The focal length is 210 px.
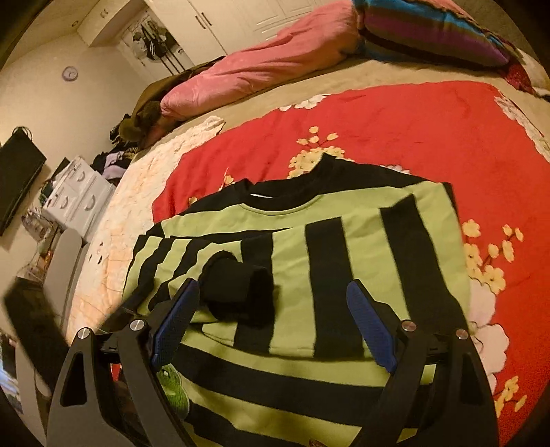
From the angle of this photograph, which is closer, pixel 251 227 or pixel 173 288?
pixel 173 288

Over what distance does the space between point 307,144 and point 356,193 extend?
141mm

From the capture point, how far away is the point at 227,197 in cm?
31.9

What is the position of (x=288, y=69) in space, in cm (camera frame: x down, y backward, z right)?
(-50.2, -53.8, 4.9)

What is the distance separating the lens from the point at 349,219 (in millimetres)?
218

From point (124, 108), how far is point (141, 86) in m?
0.64

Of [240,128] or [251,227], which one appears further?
[240,128]

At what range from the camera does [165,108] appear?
0.80 metres

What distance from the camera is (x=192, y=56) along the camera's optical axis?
173.4 cm

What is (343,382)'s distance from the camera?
13.4cm

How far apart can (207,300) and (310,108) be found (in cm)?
39.1

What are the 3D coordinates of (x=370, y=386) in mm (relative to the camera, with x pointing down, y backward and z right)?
(130, -120, 78)

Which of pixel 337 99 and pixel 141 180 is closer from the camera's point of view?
pixel 337 99

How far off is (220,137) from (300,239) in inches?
14.28

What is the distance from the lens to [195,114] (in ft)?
2.54

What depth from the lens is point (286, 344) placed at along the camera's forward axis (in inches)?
6.90

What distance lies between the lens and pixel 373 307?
0.272 feet

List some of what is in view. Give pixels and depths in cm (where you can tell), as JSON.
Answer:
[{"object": "dark screen", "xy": [17, 171]}, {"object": "small green-and-black striped sweater", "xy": [343, 248], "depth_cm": 20.8}, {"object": "cream blanket", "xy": [137, 192], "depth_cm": 60.0}, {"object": "pink quilt", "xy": [261, 65], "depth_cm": 54.9}, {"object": "black cuff", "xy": [240, 292], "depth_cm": 18.3}, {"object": "red flowered bedspread", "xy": [378, 130], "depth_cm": 27.7}]
